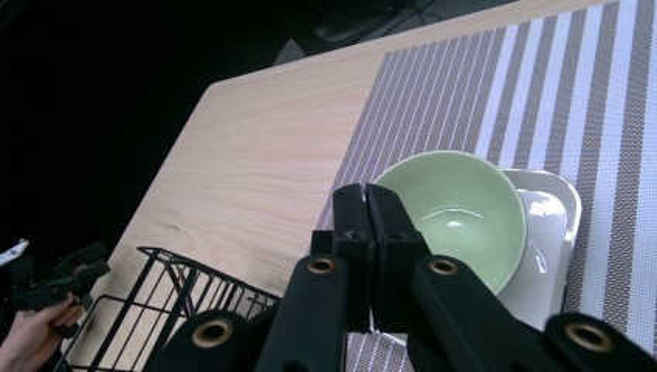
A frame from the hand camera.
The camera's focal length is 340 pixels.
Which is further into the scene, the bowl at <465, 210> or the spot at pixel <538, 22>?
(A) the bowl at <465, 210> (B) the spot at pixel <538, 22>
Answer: B
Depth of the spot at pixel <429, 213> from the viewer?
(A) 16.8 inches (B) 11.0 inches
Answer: B
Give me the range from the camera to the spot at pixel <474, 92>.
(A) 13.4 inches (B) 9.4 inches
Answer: A
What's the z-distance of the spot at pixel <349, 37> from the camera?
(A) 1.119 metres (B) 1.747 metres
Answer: B
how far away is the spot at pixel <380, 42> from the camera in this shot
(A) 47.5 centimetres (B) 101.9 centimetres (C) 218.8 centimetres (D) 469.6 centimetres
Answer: A
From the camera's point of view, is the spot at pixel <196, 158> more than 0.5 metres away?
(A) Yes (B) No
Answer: A
